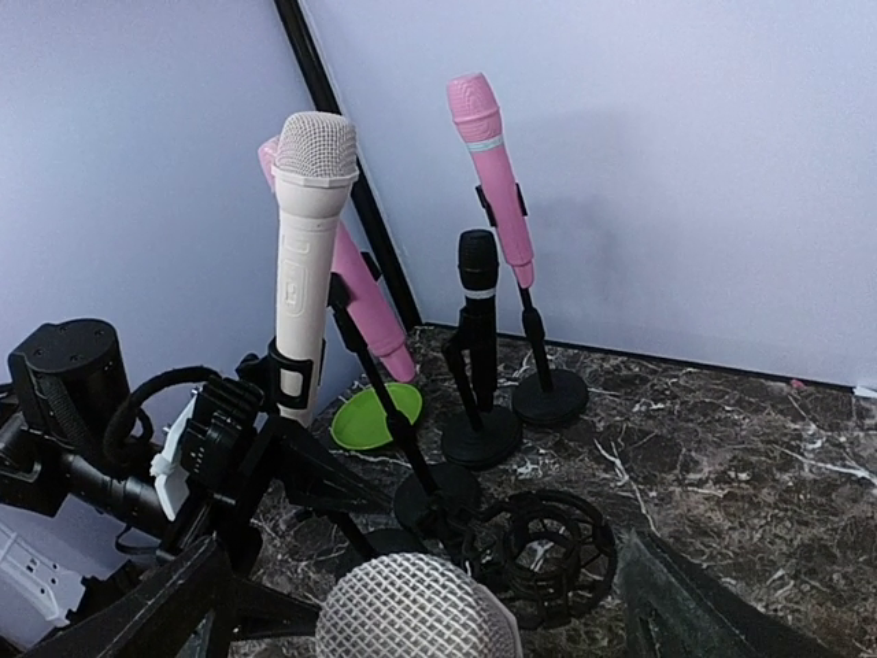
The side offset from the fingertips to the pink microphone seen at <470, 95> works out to four centimetres to the right.
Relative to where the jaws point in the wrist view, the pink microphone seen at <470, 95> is eleven centimetres up.
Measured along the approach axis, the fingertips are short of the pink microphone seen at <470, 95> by thirty-six centimetres.
